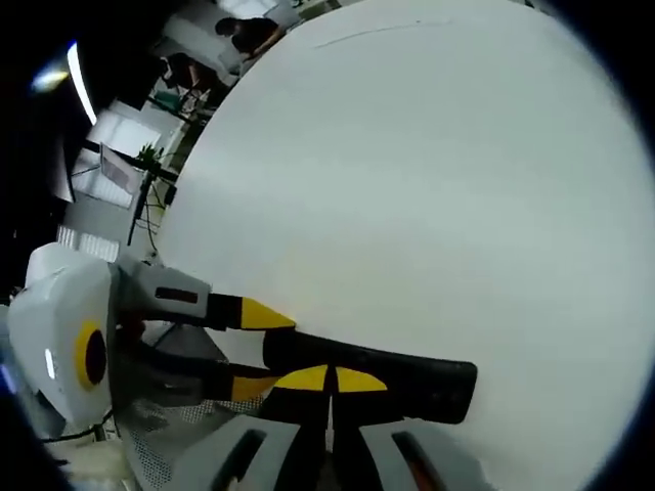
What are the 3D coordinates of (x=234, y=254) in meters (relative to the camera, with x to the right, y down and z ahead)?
(-0.107, -0.009, 0.228)

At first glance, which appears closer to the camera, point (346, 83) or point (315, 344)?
point (315, 344)

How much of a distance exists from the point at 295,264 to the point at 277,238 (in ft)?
0.12

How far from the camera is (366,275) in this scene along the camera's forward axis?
5.47 inches

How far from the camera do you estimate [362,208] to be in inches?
5.94

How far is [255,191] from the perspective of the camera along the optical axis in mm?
234

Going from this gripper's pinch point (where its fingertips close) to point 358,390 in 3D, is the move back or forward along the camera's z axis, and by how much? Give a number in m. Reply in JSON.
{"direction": "back", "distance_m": 0.048}

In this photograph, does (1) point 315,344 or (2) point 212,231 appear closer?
(1) point 315,344

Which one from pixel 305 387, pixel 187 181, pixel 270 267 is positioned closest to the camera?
pixel 305 387

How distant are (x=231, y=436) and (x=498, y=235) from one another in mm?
154

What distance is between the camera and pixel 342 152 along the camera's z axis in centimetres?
17.3

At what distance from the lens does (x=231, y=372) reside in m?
0.12

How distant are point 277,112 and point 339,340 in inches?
12.55

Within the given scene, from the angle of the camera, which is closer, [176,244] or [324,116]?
[324,116]

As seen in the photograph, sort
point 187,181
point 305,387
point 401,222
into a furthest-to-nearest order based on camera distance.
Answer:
point 187,181
point 401,222
point 305,387

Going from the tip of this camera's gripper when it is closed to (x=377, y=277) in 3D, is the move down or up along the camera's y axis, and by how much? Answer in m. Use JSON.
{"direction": "up", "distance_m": 0.046}

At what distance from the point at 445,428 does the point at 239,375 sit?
0.454ft

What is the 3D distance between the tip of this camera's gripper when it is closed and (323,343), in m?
0.02

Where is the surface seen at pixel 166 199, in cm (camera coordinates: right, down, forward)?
(-48.8, -18.7, 49.2)

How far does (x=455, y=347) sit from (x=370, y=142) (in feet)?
0.54

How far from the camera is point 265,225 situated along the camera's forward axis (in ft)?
0.68

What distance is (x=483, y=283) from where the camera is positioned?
9.8 centimetres

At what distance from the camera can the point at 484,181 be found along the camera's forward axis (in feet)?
0.34

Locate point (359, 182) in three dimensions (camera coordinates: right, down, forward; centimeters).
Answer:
(2.3, -6.1, 15.7)

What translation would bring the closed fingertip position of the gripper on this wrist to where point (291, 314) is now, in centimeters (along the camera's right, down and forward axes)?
(-4.2, -1.4, 3.9)

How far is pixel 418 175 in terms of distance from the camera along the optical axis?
132mm

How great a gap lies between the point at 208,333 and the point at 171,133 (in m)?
3.29
